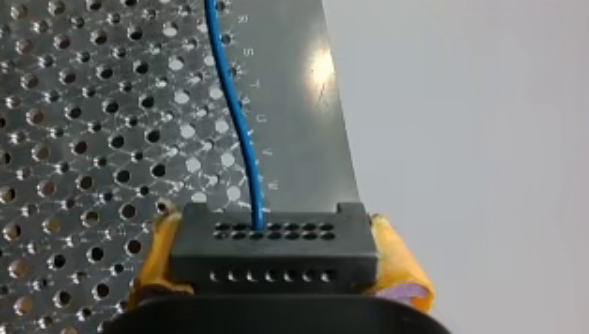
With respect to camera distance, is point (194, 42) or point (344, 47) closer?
point (194, 42)

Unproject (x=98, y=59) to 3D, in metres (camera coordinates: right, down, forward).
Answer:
(-0.110, -0.061, 0.312)

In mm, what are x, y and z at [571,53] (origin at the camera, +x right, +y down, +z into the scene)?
(180, -74, 379)

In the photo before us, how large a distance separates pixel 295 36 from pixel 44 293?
201 millimetres

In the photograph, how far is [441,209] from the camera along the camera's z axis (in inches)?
14.00

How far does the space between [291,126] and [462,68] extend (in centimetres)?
12.0

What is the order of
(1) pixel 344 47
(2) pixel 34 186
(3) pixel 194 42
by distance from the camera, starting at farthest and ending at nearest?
(1) pixel 344 47
(3) pixel 194 42
(2) pixel 34 186

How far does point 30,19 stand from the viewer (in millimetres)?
307

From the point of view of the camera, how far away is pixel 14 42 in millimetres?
304

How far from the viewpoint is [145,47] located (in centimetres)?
31.7

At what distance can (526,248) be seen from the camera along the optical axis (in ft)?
1.20

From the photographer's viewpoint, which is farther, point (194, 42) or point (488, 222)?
point (488, 222)

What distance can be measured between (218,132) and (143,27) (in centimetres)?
7.4

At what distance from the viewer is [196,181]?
1.035ft

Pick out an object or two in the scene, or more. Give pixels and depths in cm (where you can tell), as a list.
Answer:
- black connector (272, 248)
- perforated worktop (6, 107): 30.0 cm
- blue cable (231, 96)

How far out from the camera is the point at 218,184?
318 mm

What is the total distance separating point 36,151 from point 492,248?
276 millimetres

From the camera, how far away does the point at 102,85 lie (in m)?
0.31
